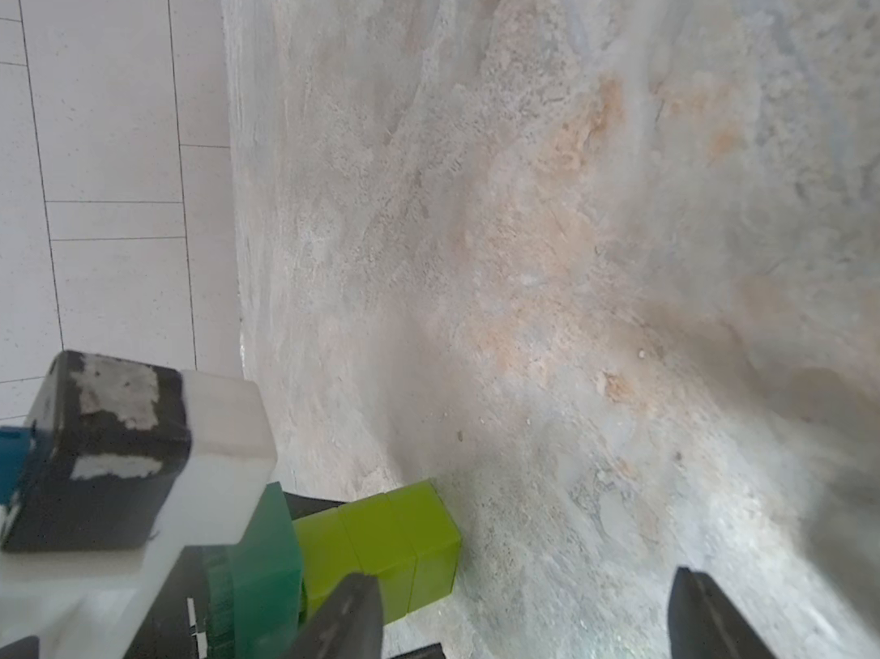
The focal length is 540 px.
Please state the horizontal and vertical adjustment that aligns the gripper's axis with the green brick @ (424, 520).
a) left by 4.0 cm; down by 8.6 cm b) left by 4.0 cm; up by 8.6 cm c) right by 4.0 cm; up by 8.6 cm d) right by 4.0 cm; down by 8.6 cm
a)
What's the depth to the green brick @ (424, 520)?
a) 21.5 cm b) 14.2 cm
a)
